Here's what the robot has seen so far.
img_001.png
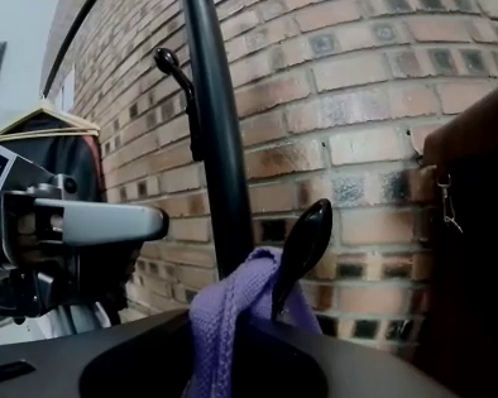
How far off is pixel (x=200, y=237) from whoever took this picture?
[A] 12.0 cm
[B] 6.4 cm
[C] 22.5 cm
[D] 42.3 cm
[D] 42.3 cm
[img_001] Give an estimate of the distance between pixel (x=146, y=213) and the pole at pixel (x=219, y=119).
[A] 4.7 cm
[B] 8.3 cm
[B] 8.3 cm
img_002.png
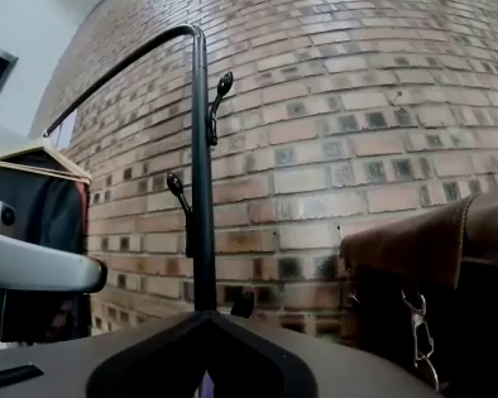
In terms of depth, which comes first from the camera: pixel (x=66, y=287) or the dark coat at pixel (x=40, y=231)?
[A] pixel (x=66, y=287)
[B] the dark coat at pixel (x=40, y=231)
[A] pixel (x=66, y=287)
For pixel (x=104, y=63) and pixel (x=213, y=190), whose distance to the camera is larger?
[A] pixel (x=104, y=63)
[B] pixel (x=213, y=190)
[A] pixel (x=104, y=63)
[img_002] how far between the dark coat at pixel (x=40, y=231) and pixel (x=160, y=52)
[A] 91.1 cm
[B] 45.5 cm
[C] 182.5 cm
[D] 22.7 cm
[A] 91.1 cm
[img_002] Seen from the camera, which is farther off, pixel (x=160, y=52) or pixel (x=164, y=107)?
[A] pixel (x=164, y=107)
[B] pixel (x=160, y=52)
[B] pixel (x=160, y=52)
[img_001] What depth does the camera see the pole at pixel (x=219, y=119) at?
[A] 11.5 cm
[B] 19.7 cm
[A] 11.5 cm
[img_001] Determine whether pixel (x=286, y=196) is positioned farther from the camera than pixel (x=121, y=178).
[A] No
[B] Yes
[A] No
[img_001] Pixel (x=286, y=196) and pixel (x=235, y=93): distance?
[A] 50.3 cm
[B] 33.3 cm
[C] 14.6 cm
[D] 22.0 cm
[D] 22.0 cm
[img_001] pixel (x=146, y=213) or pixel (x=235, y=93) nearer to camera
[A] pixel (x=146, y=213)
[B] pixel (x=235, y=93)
[A] pixel (x=146, y=213)
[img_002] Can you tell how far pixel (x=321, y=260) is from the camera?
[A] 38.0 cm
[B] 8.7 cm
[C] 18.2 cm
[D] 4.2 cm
[A] 38.0 cm
